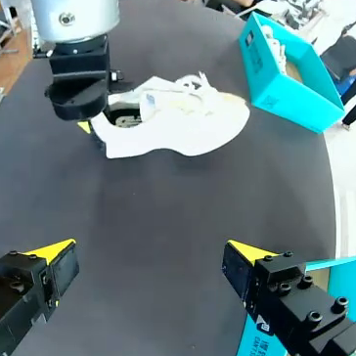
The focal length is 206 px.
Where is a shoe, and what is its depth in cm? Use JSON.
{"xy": [187, 119], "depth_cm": 31.5}
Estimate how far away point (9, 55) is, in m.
1.419
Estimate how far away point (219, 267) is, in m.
0.347
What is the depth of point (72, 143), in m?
0.394
